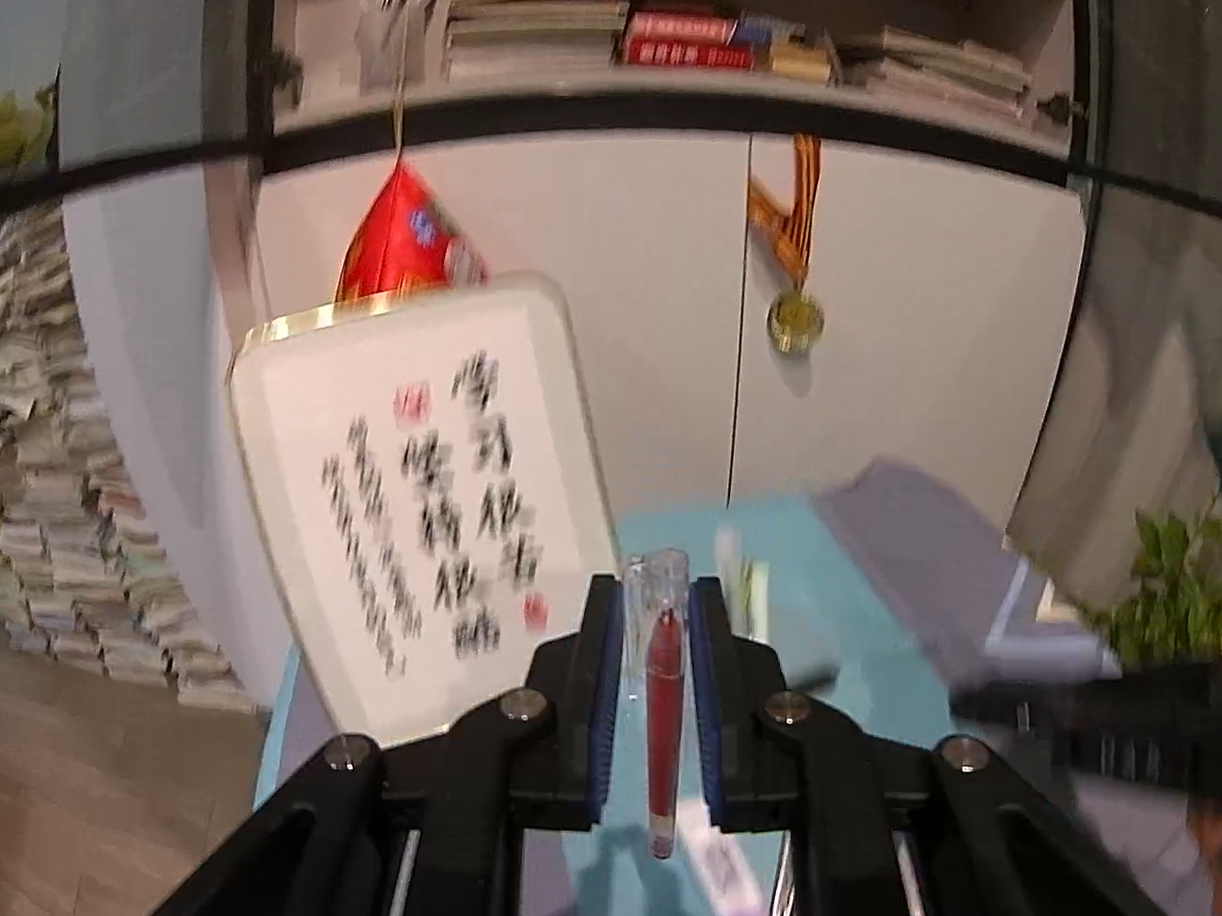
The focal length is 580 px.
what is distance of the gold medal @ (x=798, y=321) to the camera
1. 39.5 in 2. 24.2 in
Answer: 2
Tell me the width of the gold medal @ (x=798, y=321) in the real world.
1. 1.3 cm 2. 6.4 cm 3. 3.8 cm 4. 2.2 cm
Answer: 2
